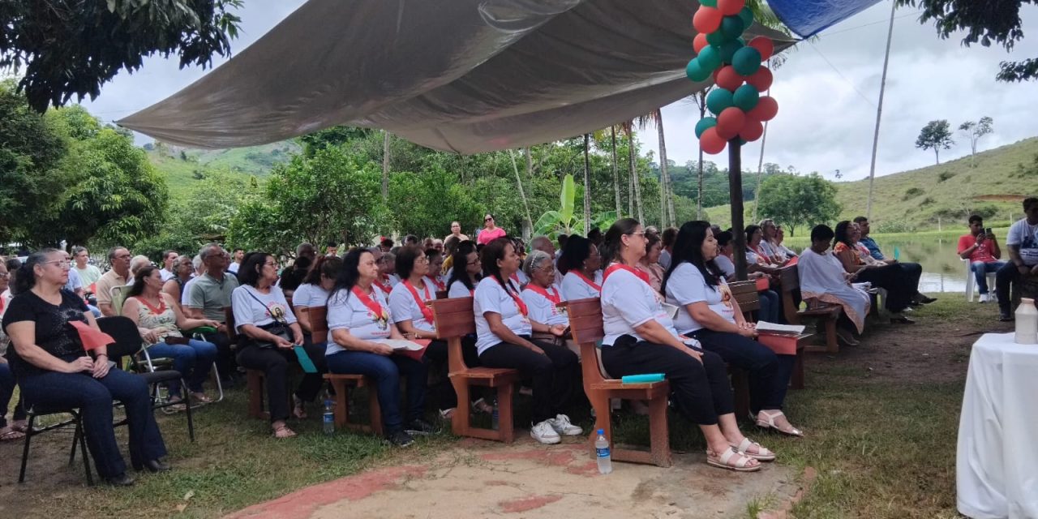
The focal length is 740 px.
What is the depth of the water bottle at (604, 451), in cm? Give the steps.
Endpoints: (600, 428), (605, 474)
Physical size ≈ 25.3 cm
Size in pixels = √((605 - 600)² + (474 - 428)²) = 46 px
Distance from the camera = focal length · physical size / size in pixels = 740 · 25.3 / 46 = 407.0 cm
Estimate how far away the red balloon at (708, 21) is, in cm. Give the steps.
Endpoints: (692, 19), (722, 19)
Physical size ≈ 23.6 cm
Size in pixels = 722 - 692 = 30 px
Distance from the camera = focal length · physical size / size in pixels = 740 · 23.6 / 30 = 582.1 cm
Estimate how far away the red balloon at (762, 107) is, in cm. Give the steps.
Endpoints: (774, 99), (755, 120)
Physical size ≈ 24.7 cm
Size in pixels = √((774 - 755)² + (120 - 99)²) = 28 px
Distance from the camera = focal length · physical size / size in pixels = 740 · 24.7 / 28 = 652.8 cm
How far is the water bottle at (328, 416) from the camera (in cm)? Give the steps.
Endpoints: (327, 398), (329, 434)
Physical size ≈ 26.4 cm
Size in pixels = √((329 - 327)² + (434 - 398)²) = 36 px
Distance from the camera = focal length · physical size / size in pixels = 740 · 26.4 / 36 = 542.7 cm
